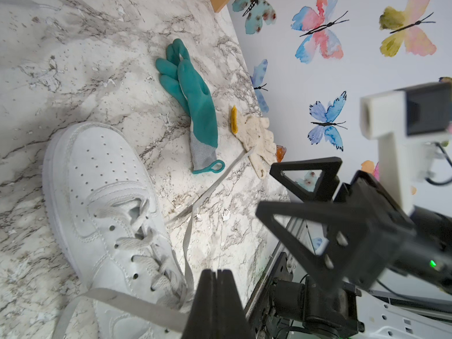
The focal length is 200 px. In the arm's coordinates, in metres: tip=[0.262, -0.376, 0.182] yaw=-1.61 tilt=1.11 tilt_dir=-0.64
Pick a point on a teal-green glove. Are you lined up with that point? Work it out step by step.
Teal-green glove: pixel (191, 89)
Spot straight below the gripper: (136, 268)
Gap right in the picture ≈ 0.077 m
Gap up in the picture ≈ 0.223 m
Picture right, in the arm's axes = (cos(yaw), sin(yaw)) = (cos(-1.61), sin(-1.61)) = (-0.039, -0.999)
Picture up, in the arm's axes = (-sin(yaw), cos(yaw)) = (0.999, -0.039)
Move = gap right * picture right + gap up * picture up = 0.077 * (-0.039, -0.999) + 0.223 * (0.999, -0.039) = (0.220, -0.086) m
New position = tip + move = (0.262, -0.376) + (0.220, -0.086) = (0.482, -0.462) m
Length of the move = sqrt(0.220^2 + (-0.086)^2) = 0.236 m
Lined up (within 0.02 m)? 0.236 >= 0.02, so no
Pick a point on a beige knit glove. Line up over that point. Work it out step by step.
Beige knit glove: pixel (258, 141)
Spot straight below the gripper: (136, 268)
Gap right in the picture ≈ 0.328 m
Gap up in the picture ≈ 0.248 m
Picture right, in the arm's axes = (cos(yaw), sin(yaw)) = (cos(-1.61), sin(-1.61)) = (-0.039, -0.999)
Picture up, in the arm's axes = (-sin(yaw), cos(yaw)) = (0.999, -0.039)
Move = gap right * picture right + gap up * picture up = 0.328 * (-0.039, -0.999) + 0.248 * (0.999, -0.039) = (0.235, -0.337) m
New position = tip + move = (0.262, -0.376) + (0.235, -0.337) = (0.497, -0.713) m
Length of the move = sqrt(0.235^2 + (-0.337)^2) = 0.411 m
Lined up already (within 0.02 m)? 0.411 >= 0.02, so no
